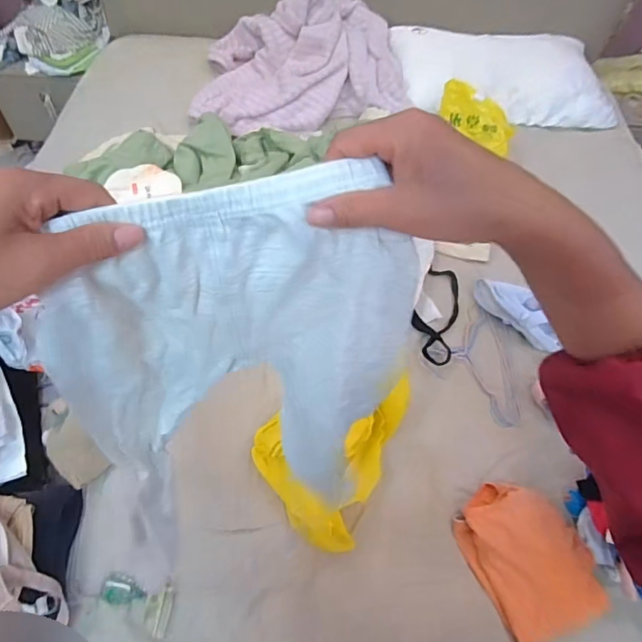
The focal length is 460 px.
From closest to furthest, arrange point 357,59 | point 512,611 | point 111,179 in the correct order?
point 512,611 < point 111,179 < point 357,59

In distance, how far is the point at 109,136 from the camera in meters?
1.32

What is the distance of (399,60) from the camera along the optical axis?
146.3 cm

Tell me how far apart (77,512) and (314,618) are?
0.41m

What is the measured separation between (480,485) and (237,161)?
945 millimetres

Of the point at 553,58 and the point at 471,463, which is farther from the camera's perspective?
the point at 553,58

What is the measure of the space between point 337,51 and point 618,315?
1478mm

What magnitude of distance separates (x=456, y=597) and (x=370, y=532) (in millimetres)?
153

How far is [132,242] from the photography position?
0.854 feet

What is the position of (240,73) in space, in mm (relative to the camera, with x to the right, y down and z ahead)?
(-277, -843, 1501)

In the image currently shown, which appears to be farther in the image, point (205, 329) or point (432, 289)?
point (432, 289)

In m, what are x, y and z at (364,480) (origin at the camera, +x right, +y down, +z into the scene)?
(0.071, 0.269, 0.814)

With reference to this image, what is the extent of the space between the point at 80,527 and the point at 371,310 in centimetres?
68.6

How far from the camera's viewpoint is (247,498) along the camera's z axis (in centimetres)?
78.7

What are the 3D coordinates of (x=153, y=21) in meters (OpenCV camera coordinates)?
(-0.636, -1.133, 1.628)

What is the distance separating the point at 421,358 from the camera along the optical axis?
3.125 ft

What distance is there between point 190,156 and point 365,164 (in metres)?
1.06

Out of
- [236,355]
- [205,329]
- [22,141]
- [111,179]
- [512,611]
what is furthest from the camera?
[22,141]

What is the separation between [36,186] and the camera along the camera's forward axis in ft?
0.72

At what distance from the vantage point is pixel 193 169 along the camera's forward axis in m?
1.18

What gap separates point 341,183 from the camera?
275 mm

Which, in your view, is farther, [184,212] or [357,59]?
[357,59]

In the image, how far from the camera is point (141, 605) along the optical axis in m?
0.70
